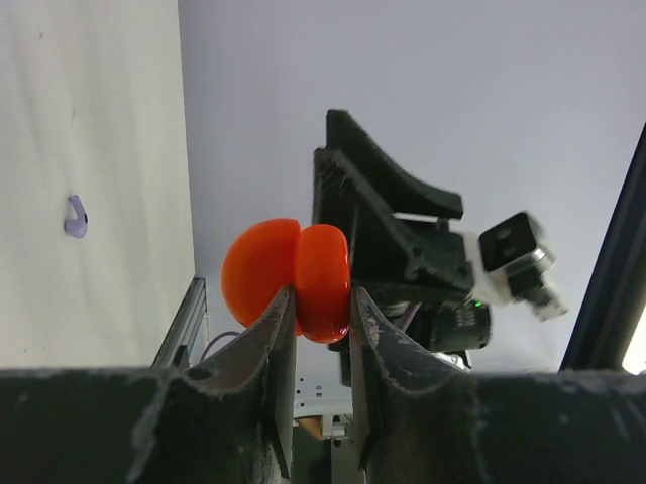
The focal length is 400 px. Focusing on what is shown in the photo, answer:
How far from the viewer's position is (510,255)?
272mm

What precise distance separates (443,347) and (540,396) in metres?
0.31

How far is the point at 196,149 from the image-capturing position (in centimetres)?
72.8

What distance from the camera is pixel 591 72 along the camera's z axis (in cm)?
76.7

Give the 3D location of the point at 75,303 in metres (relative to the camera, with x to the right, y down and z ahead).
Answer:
(-0.199, 0.048, 0.305)

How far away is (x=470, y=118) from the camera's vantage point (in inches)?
30.41

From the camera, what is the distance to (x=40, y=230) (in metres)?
0.26

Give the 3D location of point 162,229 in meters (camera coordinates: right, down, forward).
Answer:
(-0.227, -0.016, 0.533)

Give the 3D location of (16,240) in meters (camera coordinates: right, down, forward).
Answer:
(-0.189, 0.000, 0.235)

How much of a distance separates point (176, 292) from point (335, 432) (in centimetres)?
70.1

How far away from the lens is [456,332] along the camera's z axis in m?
0.32

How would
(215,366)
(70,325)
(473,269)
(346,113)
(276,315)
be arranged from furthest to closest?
(70,325), (473,269), (346,113), (276,315), (215,366)

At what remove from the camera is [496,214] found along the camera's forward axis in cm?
85.8

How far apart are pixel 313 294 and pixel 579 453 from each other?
0.355ft

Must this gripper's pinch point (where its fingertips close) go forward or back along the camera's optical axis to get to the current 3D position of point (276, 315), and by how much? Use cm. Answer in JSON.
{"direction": "back", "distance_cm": 3.9}

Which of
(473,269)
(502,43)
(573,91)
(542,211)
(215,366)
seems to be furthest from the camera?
(542,211)

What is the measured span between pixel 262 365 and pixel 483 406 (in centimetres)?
5.0

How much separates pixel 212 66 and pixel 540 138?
0.66 meters

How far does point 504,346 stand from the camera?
1.00 meters

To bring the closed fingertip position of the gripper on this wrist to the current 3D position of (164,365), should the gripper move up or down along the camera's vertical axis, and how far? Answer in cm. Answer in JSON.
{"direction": "down", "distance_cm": 15.0}

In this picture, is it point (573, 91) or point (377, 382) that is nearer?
point (377, 382)

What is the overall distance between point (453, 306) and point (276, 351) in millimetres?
194

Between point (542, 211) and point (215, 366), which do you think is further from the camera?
point (542, 211)

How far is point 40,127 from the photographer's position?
257 millimetres

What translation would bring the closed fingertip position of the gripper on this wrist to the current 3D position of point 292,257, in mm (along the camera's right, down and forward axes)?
(-12, -13, 3)

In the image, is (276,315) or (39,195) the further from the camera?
(39,195)

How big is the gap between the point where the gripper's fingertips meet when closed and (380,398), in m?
0.07
